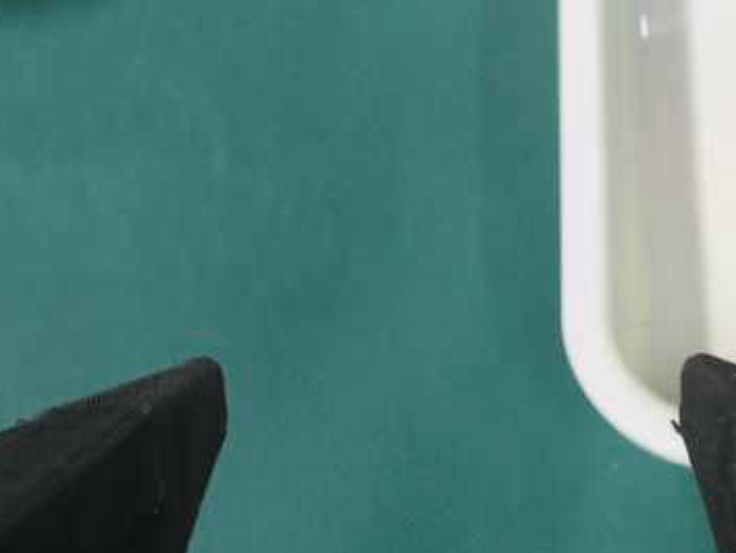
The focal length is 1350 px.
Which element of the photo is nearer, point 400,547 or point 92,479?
point 92,479

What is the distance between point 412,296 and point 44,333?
8.3cm

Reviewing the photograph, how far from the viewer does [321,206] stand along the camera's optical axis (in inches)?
12.73

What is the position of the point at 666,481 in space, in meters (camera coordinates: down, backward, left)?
(0.045, -0.294, -0.066)

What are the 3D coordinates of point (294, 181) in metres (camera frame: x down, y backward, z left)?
(-0.022, -0.326, 0.017)

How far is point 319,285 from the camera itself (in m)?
0.314

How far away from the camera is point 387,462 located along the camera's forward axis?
0.969ft

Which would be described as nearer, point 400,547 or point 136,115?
point 400,547

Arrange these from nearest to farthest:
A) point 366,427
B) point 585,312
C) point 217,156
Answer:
point 585,312
point 366,427
point 217,156

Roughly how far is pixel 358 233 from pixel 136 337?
0.185 feet

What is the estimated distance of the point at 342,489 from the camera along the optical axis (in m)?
0.293

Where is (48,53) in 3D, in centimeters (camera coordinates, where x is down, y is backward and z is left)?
(-5.4, -34.1, 7.7)

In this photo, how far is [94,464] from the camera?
0.384ft

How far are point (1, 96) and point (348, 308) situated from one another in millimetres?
100

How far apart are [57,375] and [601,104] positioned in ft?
0.435

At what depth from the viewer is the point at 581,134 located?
0.284 metres

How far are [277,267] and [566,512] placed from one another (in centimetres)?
8.7

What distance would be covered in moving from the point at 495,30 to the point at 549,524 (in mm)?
130

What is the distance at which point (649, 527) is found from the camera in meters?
0.290

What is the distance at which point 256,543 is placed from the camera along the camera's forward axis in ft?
0.942

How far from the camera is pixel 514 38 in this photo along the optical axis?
34.6cm

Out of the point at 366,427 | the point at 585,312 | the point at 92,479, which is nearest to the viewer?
the point at 92,479

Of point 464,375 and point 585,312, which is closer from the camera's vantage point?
point 585,312
